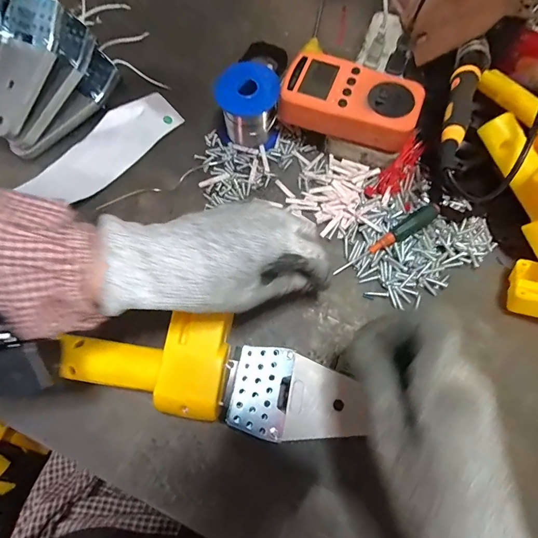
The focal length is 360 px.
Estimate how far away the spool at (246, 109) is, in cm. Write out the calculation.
Edges: (250, 60), (250, 148)
Actual span ≈ 9.2 cm
Apparent span = 148 - 60 = 88 px
Depth = focal length * actual span / apparent span = 360 * 9.2 / 88 = 37.6 cm
